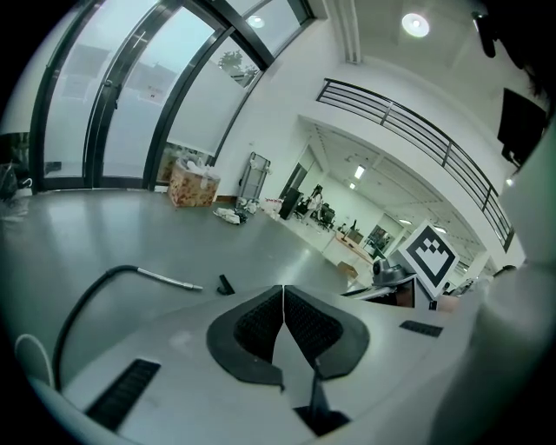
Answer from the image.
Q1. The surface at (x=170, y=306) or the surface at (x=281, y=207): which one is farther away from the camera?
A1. surface at (x=281, y=207)

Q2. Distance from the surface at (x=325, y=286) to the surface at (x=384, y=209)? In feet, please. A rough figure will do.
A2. 23

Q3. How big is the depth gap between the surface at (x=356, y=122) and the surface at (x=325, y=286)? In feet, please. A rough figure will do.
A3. 1

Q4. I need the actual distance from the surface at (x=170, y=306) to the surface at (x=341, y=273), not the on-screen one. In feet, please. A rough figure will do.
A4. 9

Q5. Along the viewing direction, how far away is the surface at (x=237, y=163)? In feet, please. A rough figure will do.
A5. 7

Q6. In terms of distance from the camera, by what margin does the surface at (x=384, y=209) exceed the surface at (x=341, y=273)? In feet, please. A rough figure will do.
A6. 12

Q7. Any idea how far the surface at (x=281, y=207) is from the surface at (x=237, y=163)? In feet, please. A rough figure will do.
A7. 9

